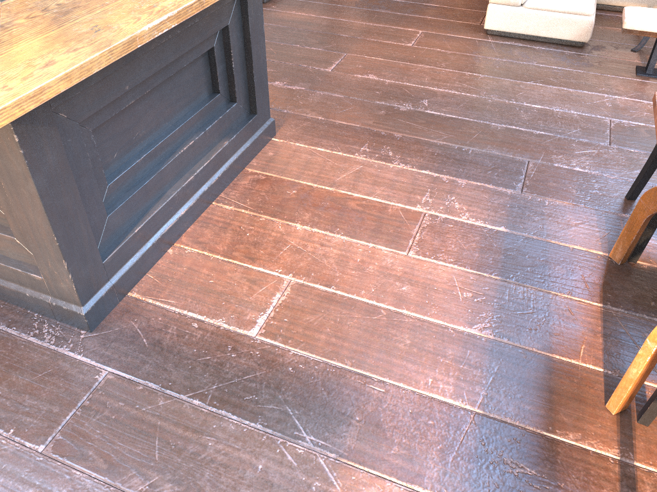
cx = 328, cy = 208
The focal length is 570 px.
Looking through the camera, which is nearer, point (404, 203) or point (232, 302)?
point (232, 302)

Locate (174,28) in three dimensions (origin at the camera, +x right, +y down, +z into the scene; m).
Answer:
(-0.59, -0.69, 2.18)

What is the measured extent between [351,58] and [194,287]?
7.80ft

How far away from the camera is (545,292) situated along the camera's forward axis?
7.45 feet

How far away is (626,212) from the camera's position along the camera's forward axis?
268 cm

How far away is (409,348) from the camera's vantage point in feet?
6.73

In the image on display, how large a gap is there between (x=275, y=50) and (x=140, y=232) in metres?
2.32

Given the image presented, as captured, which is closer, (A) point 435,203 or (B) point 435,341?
(B) point 435,341

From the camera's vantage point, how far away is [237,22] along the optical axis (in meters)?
2.68

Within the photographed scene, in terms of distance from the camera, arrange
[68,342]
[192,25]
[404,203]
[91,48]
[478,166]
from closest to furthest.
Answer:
[91,48] → [68,342] → [192,25] → [404,203] → [478,166]

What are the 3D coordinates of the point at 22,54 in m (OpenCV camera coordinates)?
(-0.90, -0.45, 1.66)

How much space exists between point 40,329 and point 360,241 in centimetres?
132

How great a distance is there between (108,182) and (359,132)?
1.54m

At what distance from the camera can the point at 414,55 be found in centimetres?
413

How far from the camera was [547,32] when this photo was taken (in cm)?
424

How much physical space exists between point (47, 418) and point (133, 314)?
47cm

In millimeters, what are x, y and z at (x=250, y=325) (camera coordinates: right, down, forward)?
(-293, 445, 2136)

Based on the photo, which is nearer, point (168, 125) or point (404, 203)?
point (168, 125)

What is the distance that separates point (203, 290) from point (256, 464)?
0.77 meters

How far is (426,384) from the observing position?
6.34 feet

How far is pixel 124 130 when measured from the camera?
2.22 metres

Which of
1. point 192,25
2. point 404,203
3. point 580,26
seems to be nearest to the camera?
point 192,25

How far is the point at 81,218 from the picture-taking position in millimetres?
1945
